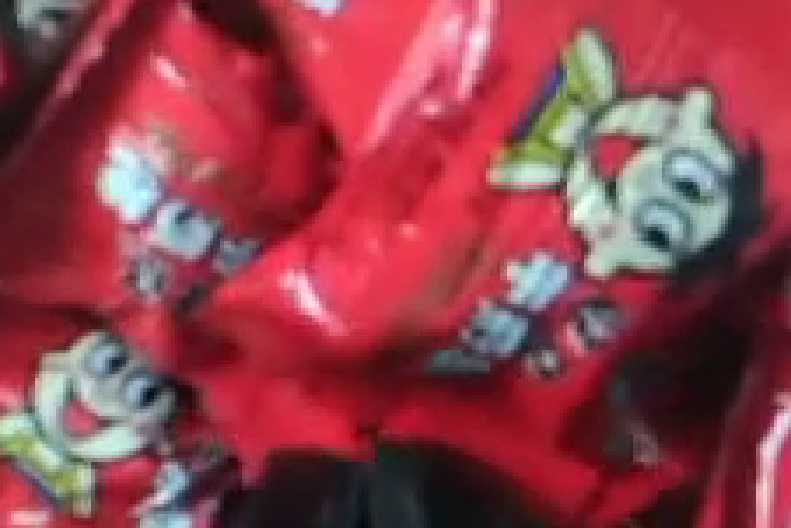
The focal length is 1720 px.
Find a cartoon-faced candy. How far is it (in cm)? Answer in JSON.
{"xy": [663, 190], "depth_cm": 10.7}
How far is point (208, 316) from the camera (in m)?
0.121
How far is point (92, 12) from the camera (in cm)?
12.0
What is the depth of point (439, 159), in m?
0.112
